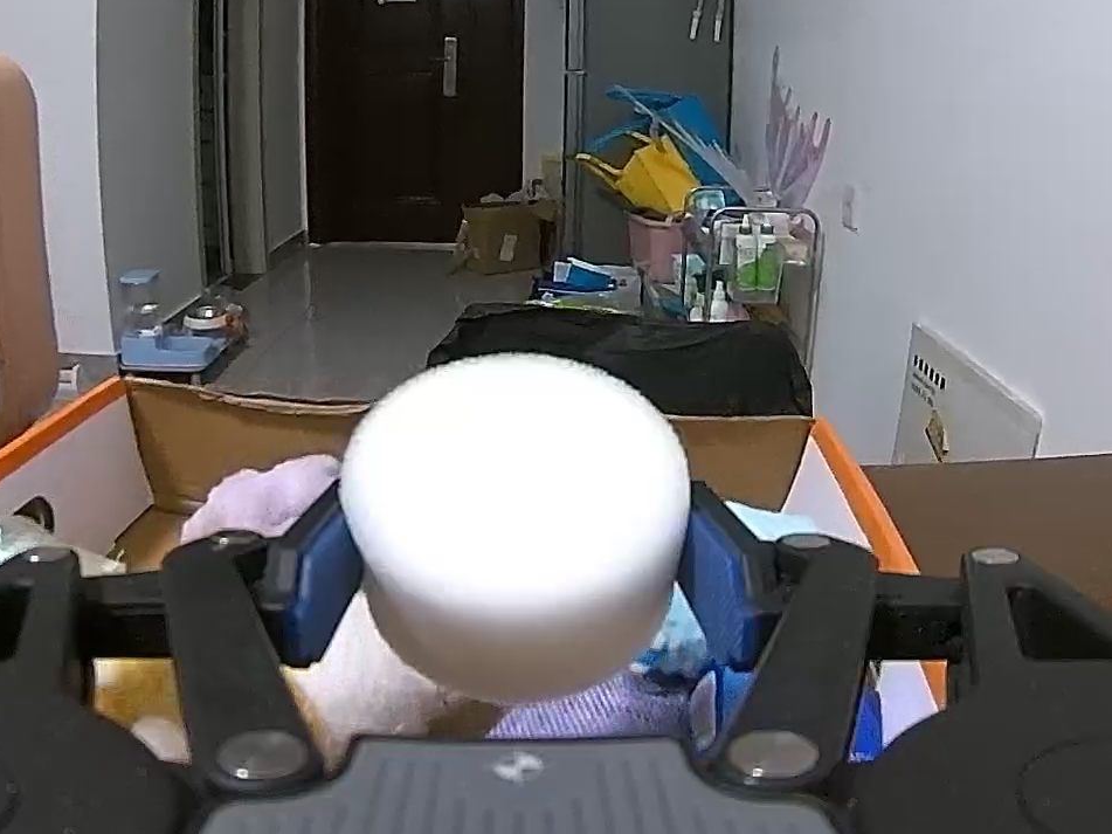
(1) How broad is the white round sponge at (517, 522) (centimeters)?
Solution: About 4.9 cm.
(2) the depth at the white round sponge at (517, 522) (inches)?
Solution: About 4.6 in.
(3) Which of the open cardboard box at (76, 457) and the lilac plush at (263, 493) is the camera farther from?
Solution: The open cardboard box.
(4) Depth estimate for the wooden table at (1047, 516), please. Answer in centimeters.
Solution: About 39.6 cm.
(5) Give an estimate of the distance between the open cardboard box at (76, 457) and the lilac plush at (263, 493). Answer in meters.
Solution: About 0.137 m.
